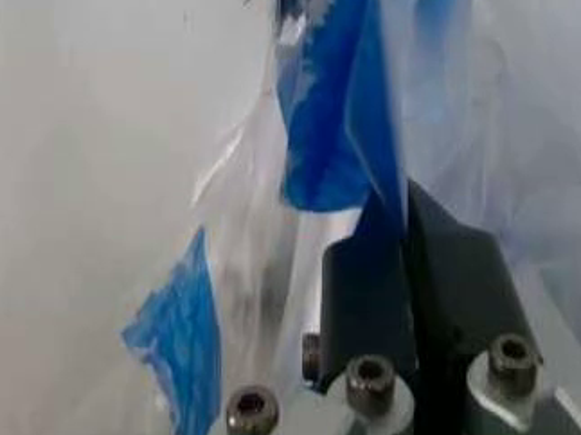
Going by depth from the camera, is pixel (103, 301) the nearer one relative to pixel (414, 257)? Reply YES or NO.
Answer:
NO
Okay, pixel (366, 187) versus pixel (137, 67): which one's closer to the camera?
Answer:
Pixel (366, 187)
Is pixel (126, 2) at less than 70 cm from the camera? Reply YES or NO.
Answer:
YES
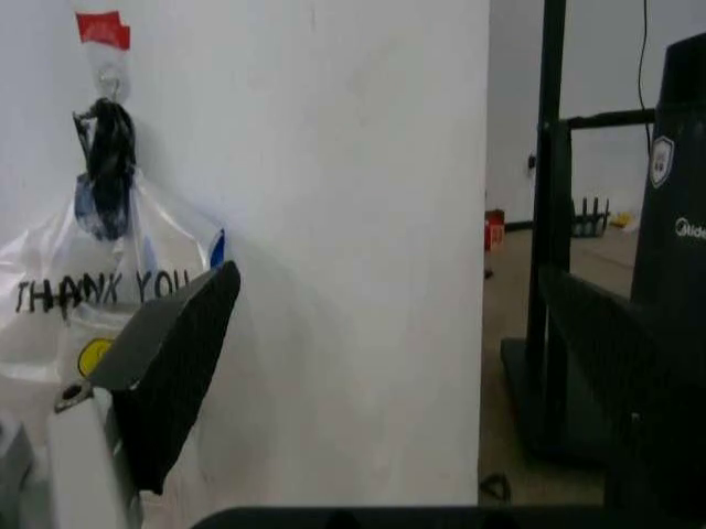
Is pixel (457, 239) at less than 100 cm from the camera? Reply YES or NO.
Answer:
YES
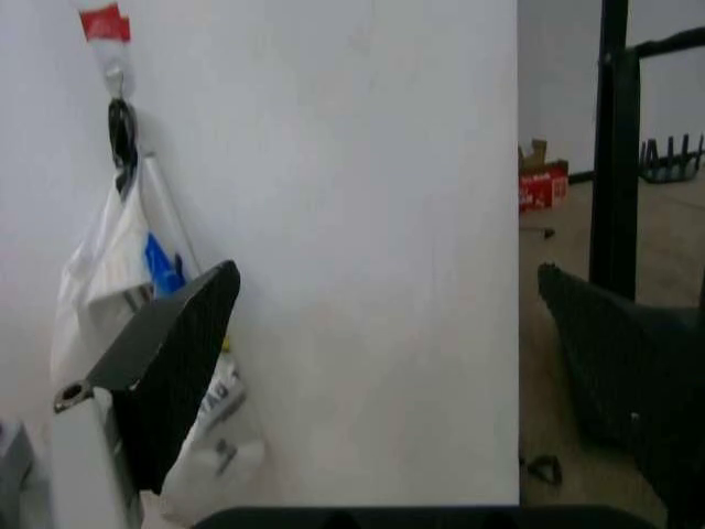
Is pixel (513, 463) at less than 30 cm from the camera? Reply YES or NO.
Answer:
NO
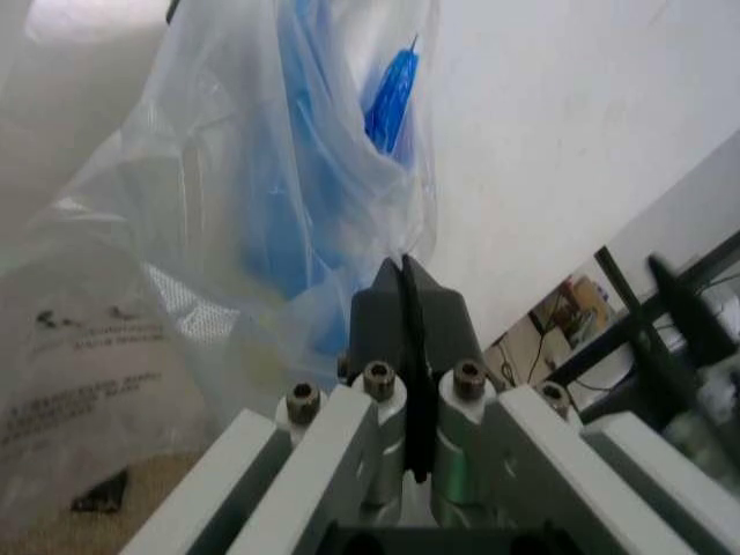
Is pixel (460, 485) at less than 20 cm from the camera? Reply YES or NO.
Answer:
YES
